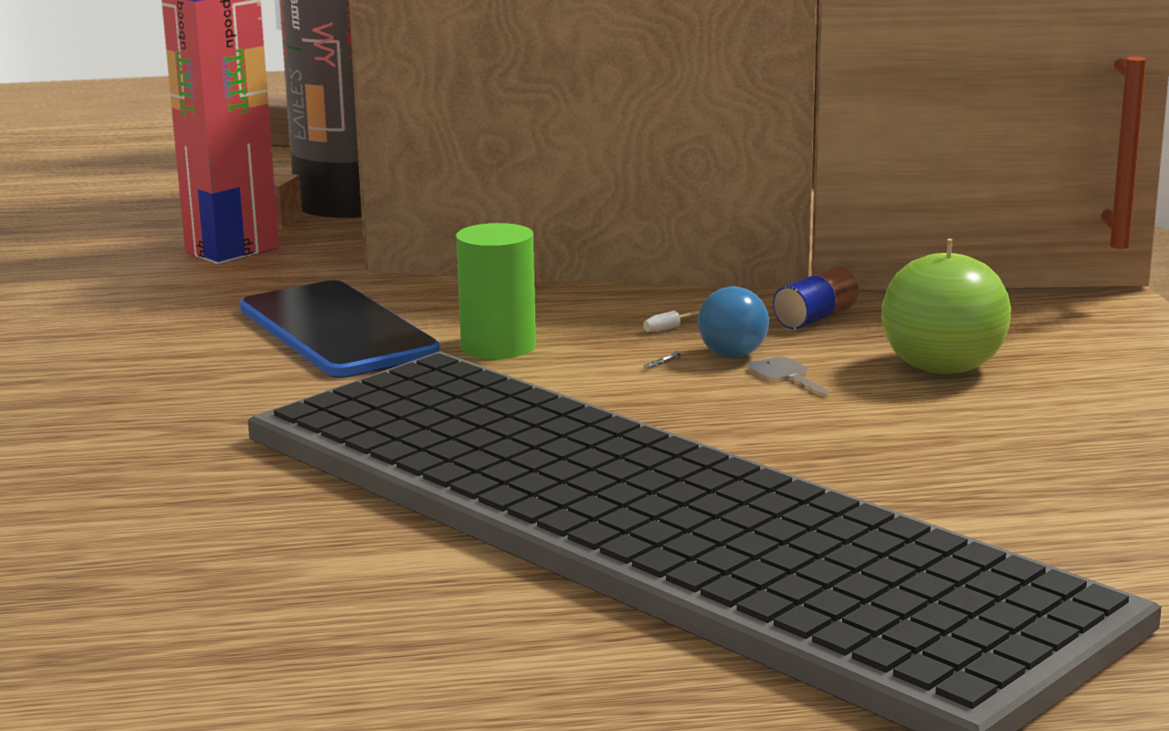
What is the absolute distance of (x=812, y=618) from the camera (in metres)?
0.75

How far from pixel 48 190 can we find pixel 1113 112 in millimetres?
772

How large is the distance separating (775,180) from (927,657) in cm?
49.1

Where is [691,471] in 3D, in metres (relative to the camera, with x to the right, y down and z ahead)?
(0.050, 0.049, 0.880)

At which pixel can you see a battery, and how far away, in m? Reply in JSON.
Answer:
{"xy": [815, 297], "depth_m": 1.101}

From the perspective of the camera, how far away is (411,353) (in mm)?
1062

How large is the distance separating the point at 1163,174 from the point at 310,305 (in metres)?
3.32

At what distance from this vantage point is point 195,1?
1.18m

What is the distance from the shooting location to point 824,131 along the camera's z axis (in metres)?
1.13

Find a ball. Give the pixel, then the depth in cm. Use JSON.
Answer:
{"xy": [732, 322], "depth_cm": 104.2}

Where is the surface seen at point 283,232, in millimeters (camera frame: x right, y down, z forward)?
(-207, -91, 1308)

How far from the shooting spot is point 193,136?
1.22 meters

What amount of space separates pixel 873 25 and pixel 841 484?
32.8cm

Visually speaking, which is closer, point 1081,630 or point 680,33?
point 1081,630

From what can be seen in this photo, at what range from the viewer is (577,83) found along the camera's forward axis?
1.15 m

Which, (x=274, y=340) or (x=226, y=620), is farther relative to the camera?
(x=274, y=340)

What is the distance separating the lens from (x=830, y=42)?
110.9 cm

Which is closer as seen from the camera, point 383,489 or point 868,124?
point 383,489

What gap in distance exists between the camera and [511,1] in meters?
1.14
